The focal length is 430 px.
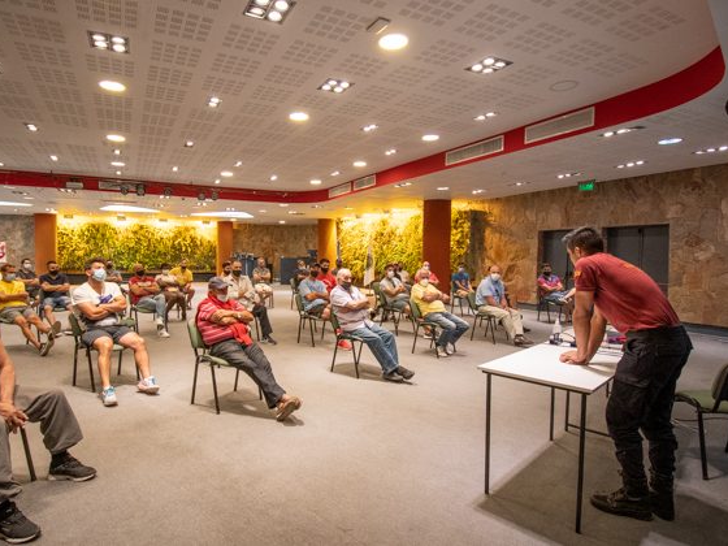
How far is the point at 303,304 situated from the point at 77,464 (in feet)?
15.9

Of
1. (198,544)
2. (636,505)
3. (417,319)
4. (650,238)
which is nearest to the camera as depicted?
(198,544)

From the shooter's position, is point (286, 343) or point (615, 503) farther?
point (286, 343)

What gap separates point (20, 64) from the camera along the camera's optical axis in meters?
4.27

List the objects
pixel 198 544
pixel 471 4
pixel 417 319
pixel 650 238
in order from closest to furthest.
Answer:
1. pixel 198 544
2. pixel 471 4
3. pixel 417 319
4. pixel 650 238

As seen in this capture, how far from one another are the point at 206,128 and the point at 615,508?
685cm

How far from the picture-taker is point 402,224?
1643cm

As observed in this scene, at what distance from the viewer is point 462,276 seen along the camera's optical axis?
34.7ft

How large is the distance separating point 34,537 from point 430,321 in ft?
17.5

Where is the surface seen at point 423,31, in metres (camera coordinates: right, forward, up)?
(0.52, 3.94, 2.17)

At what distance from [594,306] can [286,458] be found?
235cm

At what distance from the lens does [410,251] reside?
15858 millimetres

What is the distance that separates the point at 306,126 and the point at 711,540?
6.37 metres

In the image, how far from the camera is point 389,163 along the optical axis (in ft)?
32.2

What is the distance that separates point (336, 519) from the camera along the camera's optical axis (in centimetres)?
245

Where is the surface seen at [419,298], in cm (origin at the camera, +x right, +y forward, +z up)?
(83, 681, -40)

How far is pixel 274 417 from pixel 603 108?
225 inches

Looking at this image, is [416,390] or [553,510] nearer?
[553,510]

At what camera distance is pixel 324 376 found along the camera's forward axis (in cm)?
533

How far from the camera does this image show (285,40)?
13.2 ft

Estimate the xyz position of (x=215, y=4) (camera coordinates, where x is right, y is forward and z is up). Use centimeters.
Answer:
(-121, 338, 216)

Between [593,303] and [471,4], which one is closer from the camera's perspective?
[593,303]

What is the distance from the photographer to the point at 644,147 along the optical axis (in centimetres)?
731
